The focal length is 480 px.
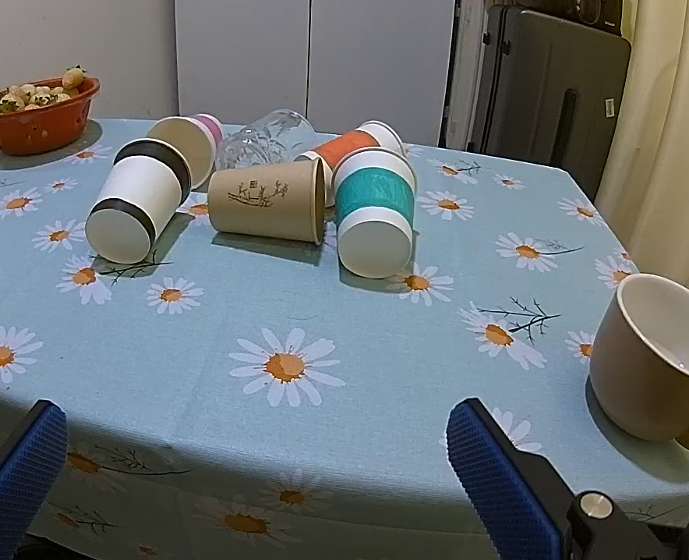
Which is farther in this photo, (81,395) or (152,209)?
(152,209)

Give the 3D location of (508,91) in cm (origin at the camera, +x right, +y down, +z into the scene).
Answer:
(45.2, -48.6, 115.0)

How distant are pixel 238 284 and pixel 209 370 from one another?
0.287ft

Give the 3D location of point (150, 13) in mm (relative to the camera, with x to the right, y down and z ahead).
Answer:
(-635, -937, 1382)

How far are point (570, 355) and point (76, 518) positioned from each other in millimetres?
394

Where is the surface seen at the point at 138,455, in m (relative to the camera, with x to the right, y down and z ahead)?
(-0.107, 0.095, 0.226)

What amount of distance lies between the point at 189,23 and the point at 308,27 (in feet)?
1.469

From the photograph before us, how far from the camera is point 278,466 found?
224 millimetres

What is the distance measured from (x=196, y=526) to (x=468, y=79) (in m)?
1.552

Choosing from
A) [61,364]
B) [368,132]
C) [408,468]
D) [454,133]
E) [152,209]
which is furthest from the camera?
[454,133]

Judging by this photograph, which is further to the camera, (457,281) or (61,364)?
(457,281)

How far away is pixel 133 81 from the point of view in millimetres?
1385

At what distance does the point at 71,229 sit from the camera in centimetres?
37.7

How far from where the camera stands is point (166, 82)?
1.630 m

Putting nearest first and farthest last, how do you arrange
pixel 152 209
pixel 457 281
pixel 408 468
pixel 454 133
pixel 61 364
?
pixel 408 468 < pixel 61 364 < pixel 152 209 < pixel 457 281 < pixel 454 133

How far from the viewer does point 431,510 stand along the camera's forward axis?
22.4cm

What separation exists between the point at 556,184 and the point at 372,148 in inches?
12.64

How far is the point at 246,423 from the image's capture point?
0.243 metres

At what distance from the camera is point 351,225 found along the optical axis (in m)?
0.336

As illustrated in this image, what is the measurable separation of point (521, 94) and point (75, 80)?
1.058 meters

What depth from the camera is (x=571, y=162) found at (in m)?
1.212

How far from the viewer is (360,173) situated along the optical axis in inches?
14.58

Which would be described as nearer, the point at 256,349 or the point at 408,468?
the point at 408,468
